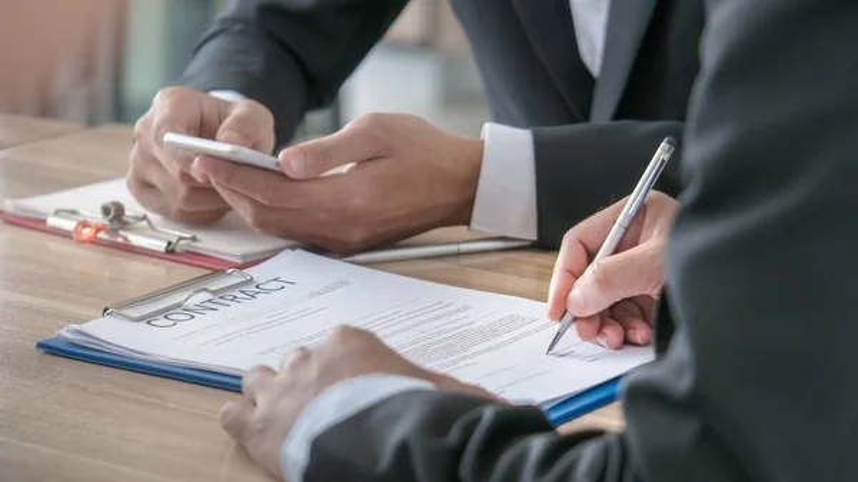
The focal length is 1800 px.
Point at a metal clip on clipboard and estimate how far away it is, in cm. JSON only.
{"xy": [119, 228], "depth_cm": 114.9}
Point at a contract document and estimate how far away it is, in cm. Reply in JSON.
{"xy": [371, 306], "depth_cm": 99.5}
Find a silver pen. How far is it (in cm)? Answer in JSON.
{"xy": [622, 223], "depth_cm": 100.1}
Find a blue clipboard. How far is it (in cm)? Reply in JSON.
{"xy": [233, 384], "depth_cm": 89.4}
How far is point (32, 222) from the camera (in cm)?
116.9
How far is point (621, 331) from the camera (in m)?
0.957
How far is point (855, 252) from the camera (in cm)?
70.0
